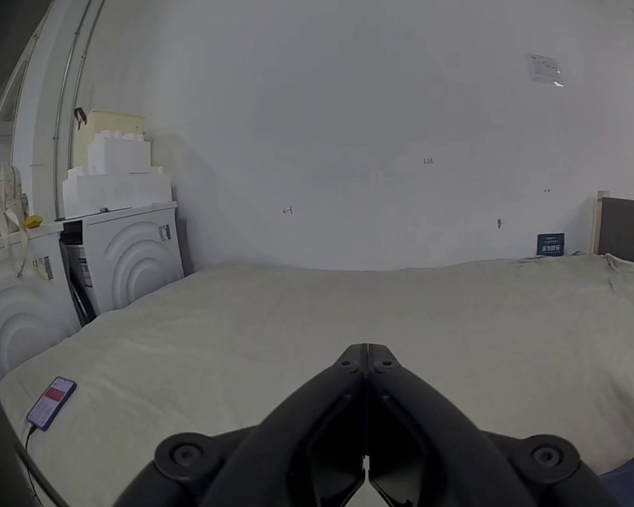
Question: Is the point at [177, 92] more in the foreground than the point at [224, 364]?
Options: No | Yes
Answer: No

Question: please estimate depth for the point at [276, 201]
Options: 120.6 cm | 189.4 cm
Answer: 120.6 cm

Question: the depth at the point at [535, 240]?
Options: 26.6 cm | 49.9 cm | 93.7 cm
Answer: 93.7 cm

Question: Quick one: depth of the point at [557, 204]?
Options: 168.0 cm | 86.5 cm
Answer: 86.5 cm

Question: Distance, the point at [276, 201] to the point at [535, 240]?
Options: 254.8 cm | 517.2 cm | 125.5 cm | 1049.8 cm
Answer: 125.5 cm

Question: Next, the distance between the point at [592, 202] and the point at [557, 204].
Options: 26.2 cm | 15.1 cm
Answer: 26.2 cm

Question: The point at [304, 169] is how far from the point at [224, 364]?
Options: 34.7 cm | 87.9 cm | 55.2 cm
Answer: 87.9 cm

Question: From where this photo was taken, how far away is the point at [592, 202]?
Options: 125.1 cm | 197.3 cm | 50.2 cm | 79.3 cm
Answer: 79.3 cm

